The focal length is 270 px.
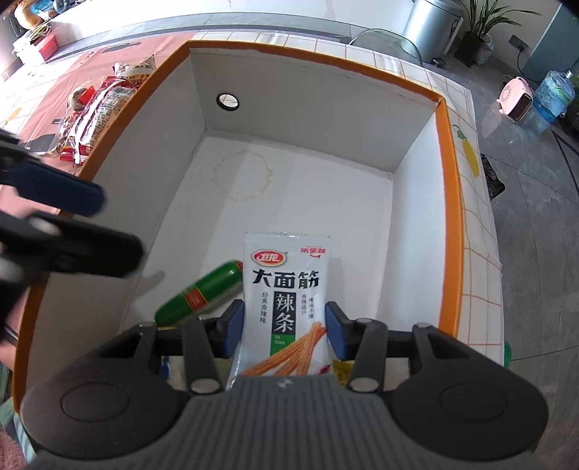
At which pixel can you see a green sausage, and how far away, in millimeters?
[199, 293], 196 millimeters

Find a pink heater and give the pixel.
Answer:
(515,99)

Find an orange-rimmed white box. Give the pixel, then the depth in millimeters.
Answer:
(443, 119), 160 millimeters

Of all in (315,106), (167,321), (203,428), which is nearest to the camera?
(203,428)

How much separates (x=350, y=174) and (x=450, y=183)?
12.8 centimetres

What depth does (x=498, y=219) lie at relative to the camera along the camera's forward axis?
0.764m

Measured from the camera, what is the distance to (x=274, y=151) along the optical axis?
267mm

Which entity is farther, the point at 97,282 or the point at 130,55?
the point at 130,55

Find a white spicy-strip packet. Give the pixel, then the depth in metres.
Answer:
[285, 300], 0.149 metres

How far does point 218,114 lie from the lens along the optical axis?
0.815 feet

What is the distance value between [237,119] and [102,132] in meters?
0.148

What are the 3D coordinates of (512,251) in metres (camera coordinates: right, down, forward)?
(0.818, 0.029, 0.725)

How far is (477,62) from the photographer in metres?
1.127

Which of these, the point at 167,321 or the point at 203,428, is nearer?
the point at 203,428

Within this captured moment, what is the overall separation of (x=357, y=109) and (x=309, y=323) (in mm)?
173

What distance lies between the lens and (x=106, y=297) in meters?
0.171

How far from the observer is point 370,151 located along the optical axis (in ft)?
0.807

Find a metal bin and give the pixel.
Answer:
(430, 25)

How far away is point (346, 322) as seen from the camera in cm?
10.7

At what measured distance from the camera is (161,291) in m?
0.216

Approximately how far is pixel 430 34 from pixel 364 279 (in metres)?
1.444

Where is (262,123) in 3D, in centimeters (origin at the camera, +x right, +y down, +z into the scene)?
(-2.3, -11.8, 24.8)
